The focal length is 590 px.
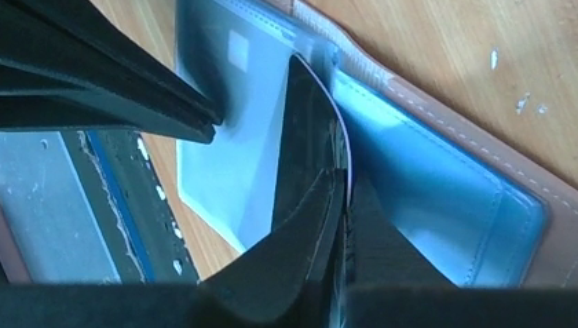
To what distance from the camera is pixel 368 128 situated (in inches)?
5.84

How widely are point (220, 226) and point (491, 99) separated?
0.13 m

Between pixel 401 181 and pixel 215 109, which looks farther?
pixel 215 109

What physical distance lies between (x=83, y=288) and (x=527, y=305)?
0.99 inches

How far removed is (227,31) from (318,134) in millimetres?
48

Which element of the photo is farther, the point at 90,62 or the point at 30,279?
the point at 30,279

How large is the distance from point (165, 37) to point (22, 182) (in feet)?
1.23

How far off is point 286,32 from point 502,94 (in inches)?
2.66

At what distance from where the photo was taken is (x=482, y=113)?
12.5cm

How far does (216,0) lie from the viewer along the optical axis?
185 millimetres

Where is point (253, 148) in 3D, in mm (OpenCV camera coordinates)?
(-10, -5, 189)

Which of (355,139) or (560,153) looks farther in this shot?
(355,139)

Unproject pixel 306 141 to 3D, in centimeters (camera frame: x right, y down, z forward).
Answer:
(0.5, -0.7, 16.5)

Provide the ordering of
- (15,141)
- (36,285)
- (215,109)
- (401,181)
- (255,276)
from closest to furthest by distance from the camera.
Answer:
(36,285) < (255,276) < (401,181) < (215,109) < (15,141)

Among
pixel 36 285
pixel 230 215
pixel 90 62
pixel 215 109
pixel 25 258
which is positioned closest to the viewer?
pixel 36 285

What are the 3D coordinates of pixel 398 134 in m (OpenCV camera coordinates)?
(0.027, -0.007, 0.141)

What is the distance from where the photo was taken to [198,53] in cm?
20.0

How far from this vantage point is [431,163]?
5.35 inches

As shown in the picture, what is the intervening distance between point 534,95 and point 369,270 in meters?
0.05

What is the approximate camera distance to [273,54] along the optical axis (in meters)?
0.17

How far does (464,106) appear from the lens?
0.13 metres

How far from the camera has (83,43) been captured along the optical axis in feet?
0.56

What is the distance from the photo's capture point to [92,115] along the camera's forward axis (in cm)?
20.1
